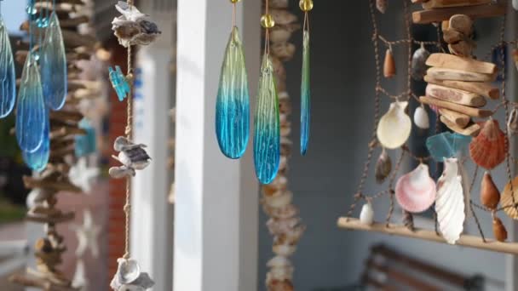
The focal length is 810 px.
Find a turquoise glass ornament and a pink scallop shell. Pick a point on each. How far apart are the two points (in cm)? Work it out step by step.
Turquoise glass ornament: at (233, 101), depth: about 65.3 cm
Pink scallop shell: at (416, 190), depth: about 79.1 cm
Offset across the image: about 19.2 cm
Depth offset = 79.1 - 65.3 = 13.8 cm
Distance = sqrt(offset across the image^2 + depth offset^2) = sqrt(19.2^2 + 13.8^2) = 23.6 cm
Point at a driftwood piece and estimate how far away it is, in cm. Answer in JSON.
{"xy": [457, 11], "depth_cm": 70.8}
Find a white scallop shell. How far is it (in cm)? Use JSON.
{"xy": [450, 202], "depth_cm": 74.3}
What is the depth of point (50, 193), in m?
0.919
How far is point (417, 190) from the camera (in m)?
0.790
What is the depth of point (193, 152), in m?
0.782
